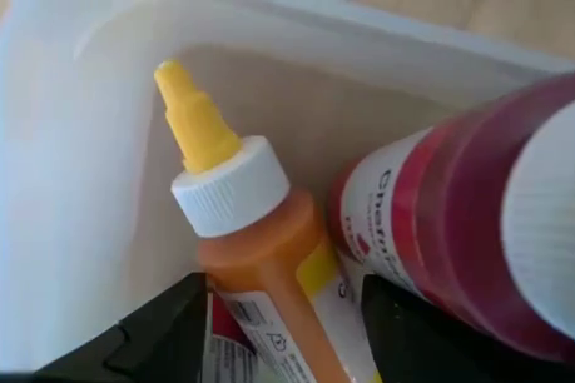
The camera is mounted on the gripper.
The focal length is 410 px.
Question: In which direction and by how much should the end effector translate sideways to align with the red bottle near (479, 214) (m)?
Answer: 0.021 metres right

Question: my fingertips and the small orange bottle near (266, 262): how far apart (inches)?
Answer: about 0.9 inches

